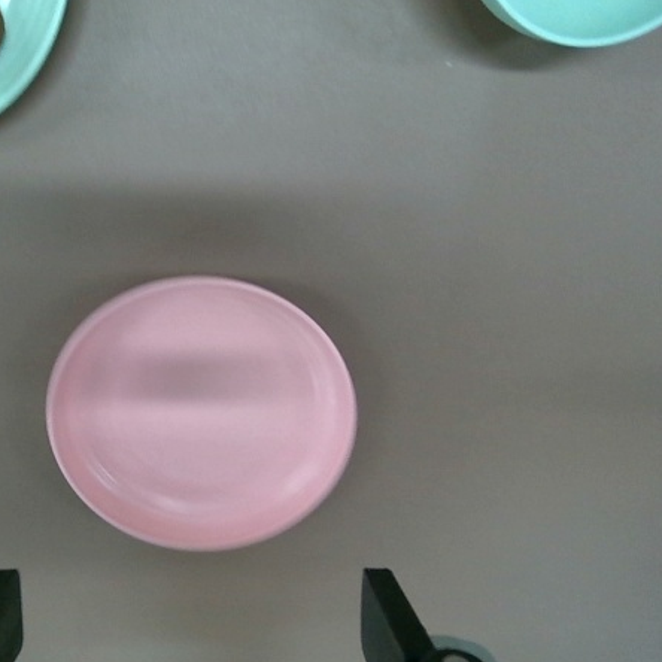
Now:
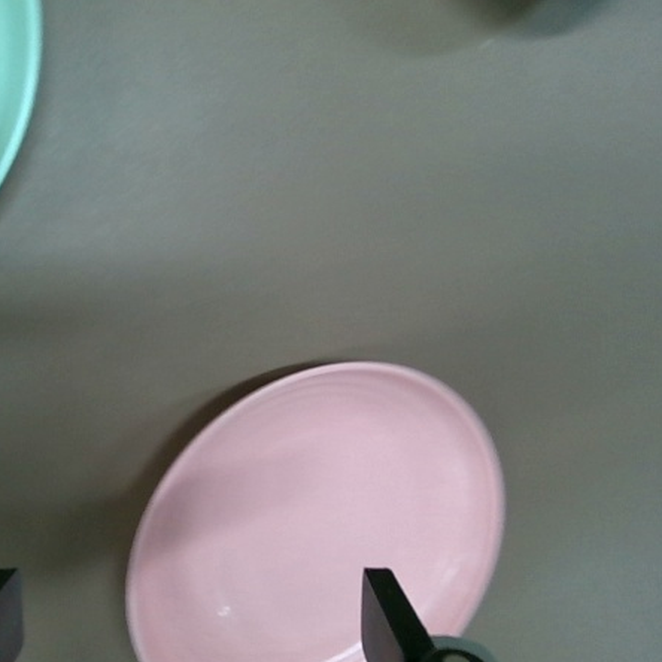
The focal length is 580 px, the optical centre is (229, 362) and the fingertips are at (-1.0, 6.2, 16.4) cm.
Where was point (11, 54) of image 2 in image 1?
out of view
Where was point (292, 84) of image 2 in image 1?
[268, 61]
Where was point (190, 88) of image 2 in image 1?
[185, 47]
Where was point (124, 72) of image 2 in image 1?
[138, 24]
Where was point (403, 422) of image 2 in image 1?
[296, 351]
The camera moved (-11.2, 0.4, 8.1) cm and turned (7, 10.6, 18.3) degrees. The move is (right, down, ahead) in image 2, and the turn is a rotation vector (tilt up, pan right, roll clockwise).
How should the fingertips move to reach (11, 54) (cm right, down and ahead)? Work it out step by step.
In image 1: out of view, so can't triangulate
Depth by eye ≈ 19.5 cm
Right of the camera ≈ -7.4 cm
Down from the camera ≈ -10.5 cm
From the fingertips = (right, down, depth) − fingertips = (-7.4, -10.5, 19.5) − (-1.0, 6.2, 16.4) = (-6.4, -16.7, 3.1) cm
Between the fingers? no
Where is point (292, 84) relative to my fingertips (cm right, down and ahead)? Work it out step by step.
In image 1: (268, 61)
Lens distortion: small
With the camera's turn undone = (268, 61) rotated by (-7, -10.6, -18.3) degrees = (80, 160)
Disparity in x = 80 − 292 = -212 px
Pixels from centre = 80 − 229 = -149 px
Depth = (focal length × move right − pixels from centre × move ahead) ÷ disparity = (580 × (-11.2) − (-149) × 8.1) ÷ (-212) = (-6496 − (-1206.9)) ÷ (-212) = -5289.1 ÷ (-212) = 24.9 cm
Right of the camera = (x − centre x) × depth ÷ focal length = (292 − 229) × 24.9 ÷ 580 = 2.7 cm
Down from the camera = (y − centre y) × depth ÷ focal length = (84 − 362) × 24.9 ÷ 580 = -11.9 cm
From the fingertips = (right, down, depth) − fingertips = (2.7, -11.9, 24.9) − (-1.0, 6.2, 16.4) = (3.7, -18.1, 8.5) cm
Between the fingers? no
